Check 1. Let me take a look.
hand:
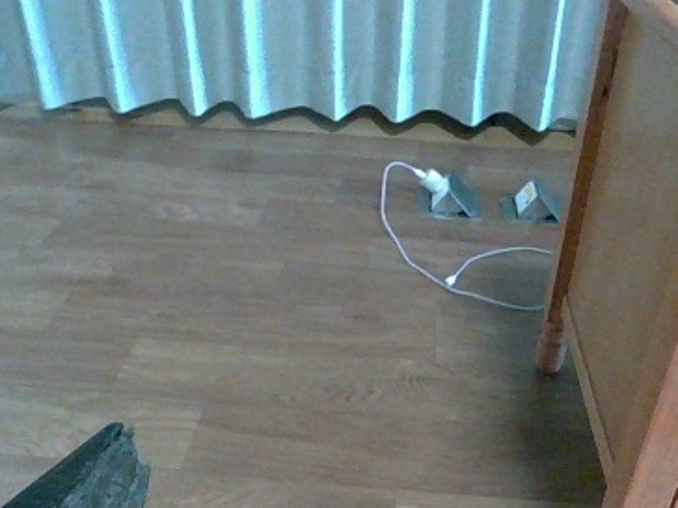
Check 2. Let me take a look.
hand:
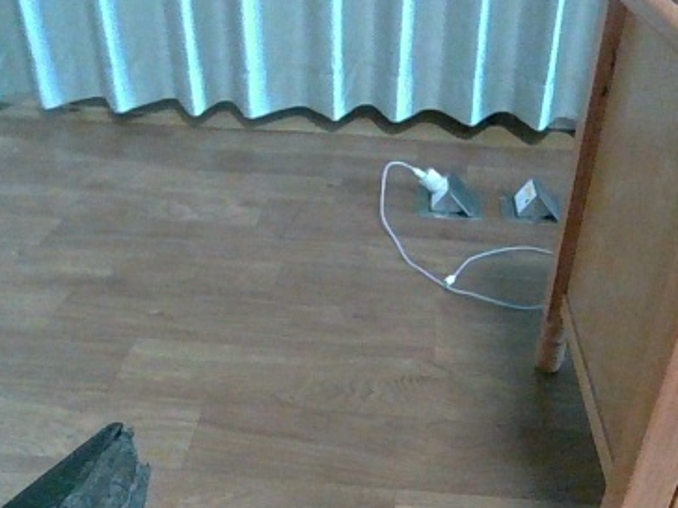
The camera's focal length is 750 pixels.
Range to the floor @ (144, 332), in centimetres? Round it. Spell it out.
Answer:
One hundred five centimetres.
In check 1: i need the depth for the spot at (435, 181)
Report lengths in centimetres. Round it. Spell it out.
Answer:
One hundred forty-two centimetres.
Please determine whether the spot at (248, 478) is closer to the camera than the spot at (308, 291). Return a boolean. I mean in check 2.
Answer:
True
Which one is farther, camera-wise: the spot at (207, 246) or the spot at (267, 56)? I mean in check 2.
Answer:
The spot at (267, 56).
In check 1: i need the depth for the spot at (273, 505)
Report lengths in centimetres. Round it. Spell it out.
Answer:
Seventy-eight centimetres.
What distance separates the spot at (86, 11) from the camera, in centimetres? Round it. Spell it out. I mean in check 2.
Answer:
One hundred sixty-three centimetres.
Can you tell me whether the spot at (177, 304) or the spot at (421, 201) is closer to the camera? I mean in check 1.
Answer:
The spot at (177, 304).
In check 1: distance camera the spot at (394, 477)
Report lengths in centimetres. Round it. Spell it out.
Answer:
Eighty-two centimetres.
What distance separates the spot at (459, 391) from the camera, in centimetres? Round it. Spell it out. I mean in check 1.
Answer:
Ninety-four centimetres.
